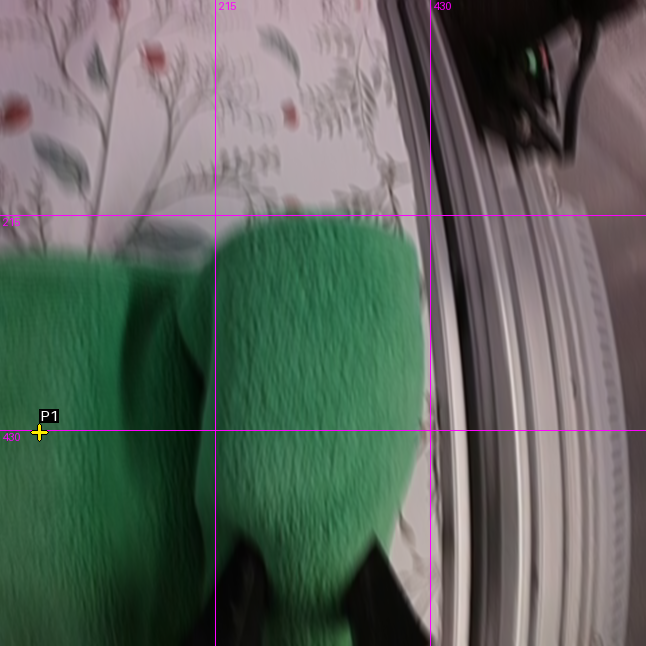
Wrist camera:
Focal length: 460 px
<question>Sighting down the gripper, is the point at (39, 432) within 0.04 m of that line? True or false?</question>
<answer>False</answer>
